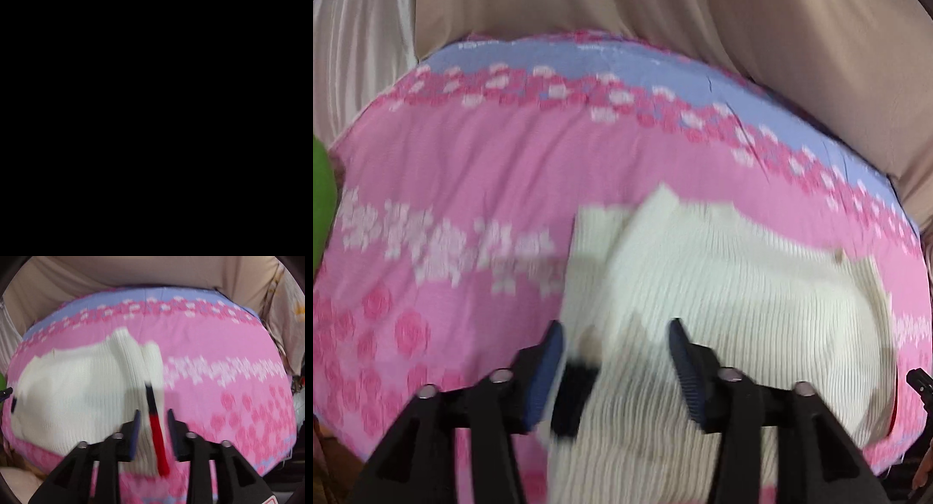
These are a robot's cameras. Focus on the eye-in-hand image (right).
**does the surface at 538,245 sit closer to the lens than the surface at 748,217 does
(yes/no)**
yes

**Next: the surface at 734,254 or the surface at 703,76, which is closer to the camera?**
the surface at 734,254

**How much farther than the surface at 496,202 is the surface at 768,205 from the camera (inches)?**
about 2.9 inches

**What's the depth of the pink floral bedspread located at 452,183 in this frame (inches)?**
about 8.6 inches

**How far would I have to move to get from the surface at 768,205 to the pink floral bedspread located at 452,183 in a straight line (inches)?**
about 14.1 inches

